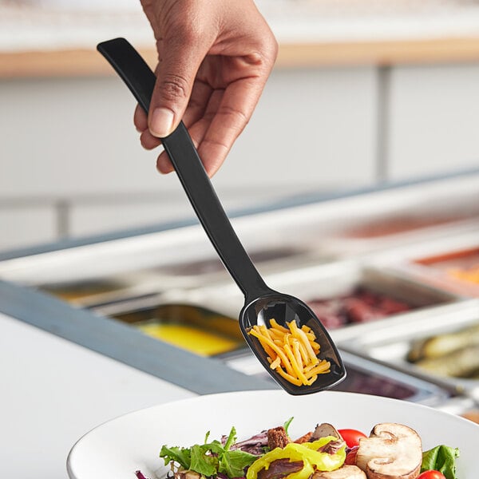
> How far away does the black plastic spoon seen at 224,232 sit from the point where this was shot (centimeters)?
Roughly 92.7 cm.
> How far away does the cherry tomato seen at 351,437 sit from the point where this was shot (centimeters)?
Roughly 80.7 cm.
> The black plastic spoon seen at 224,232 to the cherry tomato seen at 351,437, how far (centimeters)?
Roughly 18.1 cm.
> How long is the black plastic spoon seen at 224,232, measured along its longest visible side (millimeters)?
Roughly 263 mm.
